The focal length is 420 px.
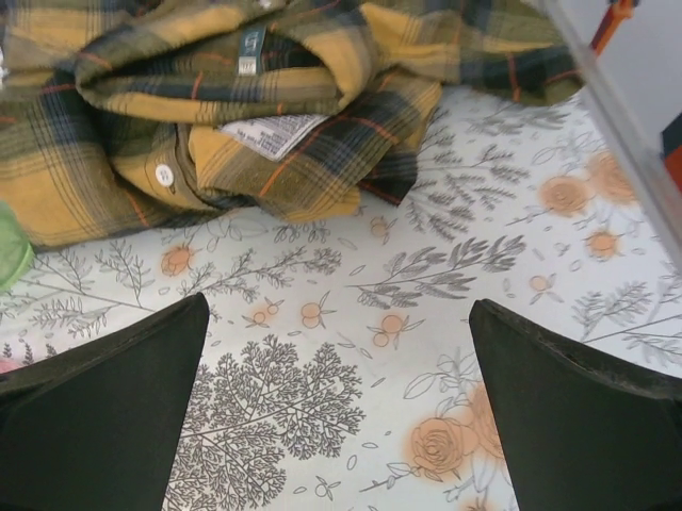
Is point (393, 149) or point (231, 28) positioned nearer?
point (393, 149)

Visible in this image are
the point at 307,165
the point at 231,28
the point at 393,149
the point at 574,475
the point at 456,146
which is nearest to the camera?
the point at 574,475

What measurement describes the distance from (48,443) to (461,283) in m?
0.215

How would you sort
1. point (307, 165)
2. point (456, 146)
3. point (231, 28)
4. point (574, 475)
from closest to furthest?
point (574, 475) < point (307, 165) < point (231, 28) < point (456, 146)

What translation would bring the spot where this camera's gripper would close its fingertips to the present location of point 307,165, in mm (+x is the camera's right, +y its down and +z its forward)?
(-16, -64, 65)

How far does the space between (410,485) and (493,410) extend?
0.348 ft

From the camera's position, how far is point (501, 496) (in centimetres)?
20.4

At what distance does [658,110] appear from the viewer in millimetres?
300

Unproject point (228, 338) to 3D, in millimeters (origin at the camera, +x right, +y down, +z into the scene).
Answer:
(-66, 49, 242)

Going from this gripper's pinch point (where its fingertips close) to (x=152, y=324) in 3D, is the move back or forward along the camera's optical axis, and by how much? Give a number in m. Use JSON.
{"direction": "back", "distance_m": 0.036}

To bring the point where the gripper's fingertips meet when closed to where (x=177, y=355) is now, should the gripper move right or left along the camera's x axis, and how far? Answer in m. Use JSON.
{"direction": "left", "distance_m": 0.047}

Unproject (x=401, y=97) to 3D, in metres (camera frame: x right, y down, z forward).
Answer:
(0.034, -0.092, 0.245)

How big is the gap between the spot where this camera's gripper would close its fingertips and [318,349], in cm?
9.6

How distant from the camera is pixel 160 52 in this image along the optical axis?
0.765 feet

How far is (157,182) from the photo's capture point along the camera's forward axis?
0.785 feet

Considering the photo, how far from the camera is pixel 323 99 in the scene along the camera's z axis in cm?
23.7

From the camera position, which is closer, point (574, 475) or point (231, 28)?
point (574, 475)

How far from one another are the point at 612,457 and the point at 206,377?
0.207 meters

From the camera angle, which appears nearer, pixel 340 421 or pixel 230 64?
pixel 340 421

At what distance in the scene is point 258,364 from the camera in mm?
236

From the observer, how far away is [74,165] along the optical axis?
0.751ft

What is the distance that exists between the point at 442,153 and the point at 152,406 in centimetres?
23.7

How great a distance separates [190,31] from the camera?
245 millimetres

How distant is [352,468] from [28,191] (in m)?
0.227

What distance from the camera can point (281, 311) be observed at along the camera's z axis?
0.247 meters

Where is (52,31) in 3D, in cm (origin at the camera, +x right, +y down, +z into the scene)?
(-17.9, -13.8, 25.7)

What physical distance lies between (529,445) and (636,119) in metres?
0.312
